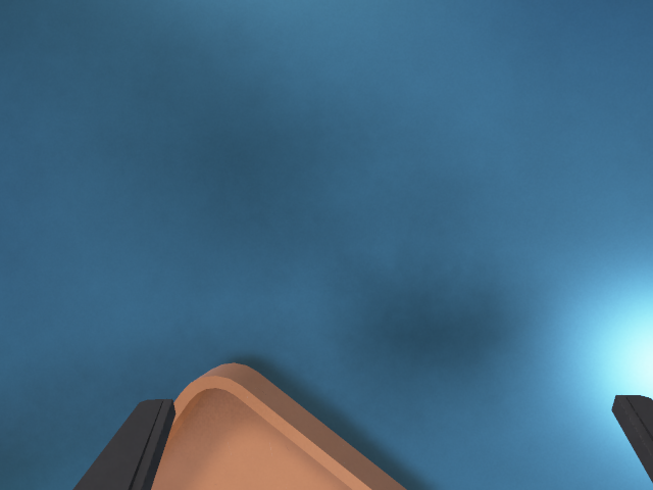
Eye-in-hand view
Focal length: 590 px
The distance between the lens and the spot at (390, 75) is 9.2 inches.
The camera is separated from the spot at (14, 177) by 10.5 inches.
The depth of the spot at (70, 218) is 10.3 inches.
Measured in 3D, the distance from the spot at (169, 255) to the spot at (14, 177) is 3.2 inches.
